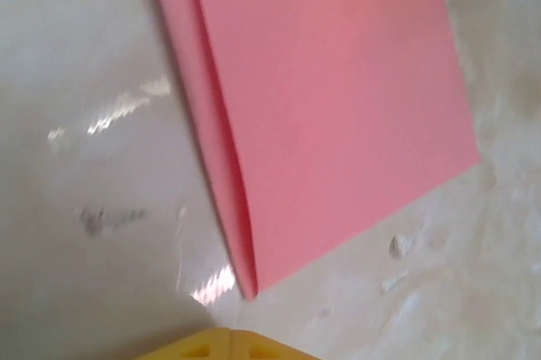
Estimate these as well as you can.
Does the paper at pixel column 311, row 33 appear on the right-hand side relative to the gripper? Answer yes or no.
Yes.
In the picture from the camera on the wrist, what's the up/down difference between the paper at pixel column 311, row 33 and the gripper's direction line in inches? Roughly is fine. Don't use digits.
Up: two inches.
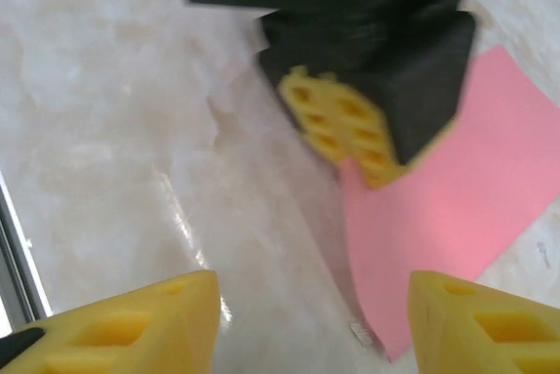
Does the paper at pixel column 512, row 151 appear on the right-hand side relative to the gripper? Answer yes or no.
Yes.
